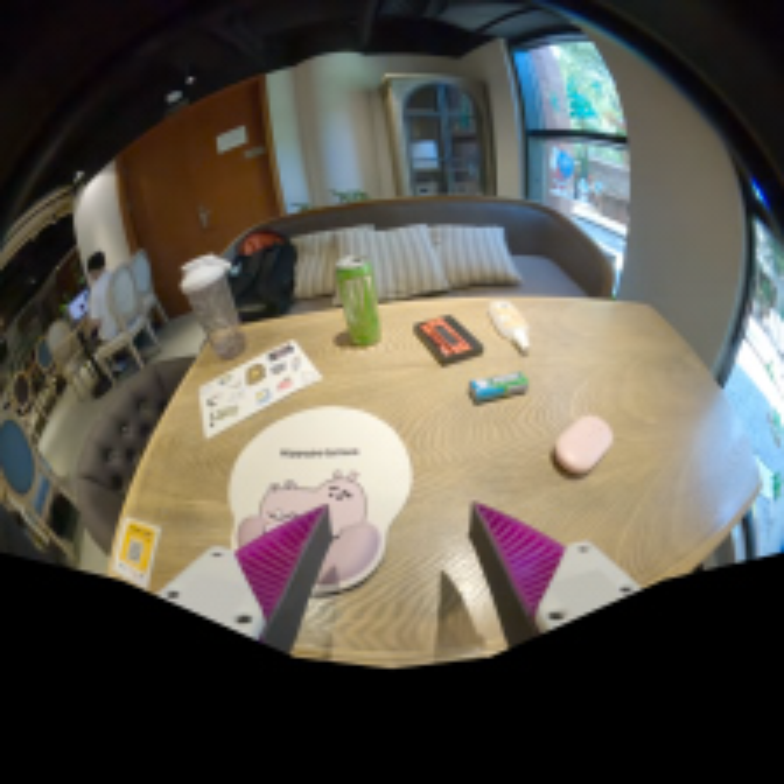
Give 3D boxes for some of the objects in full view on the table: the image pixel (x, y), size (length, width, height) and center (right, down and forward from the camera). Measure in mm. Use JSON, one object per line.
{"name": "pink oval case", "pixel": [579, 449], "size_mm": [101, 55, 20], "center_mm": [241, 66, 322]}
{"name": "green blue small packet", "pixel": [484, 390], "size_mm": [88, 26, 23], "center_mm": [149, -4, 408]}

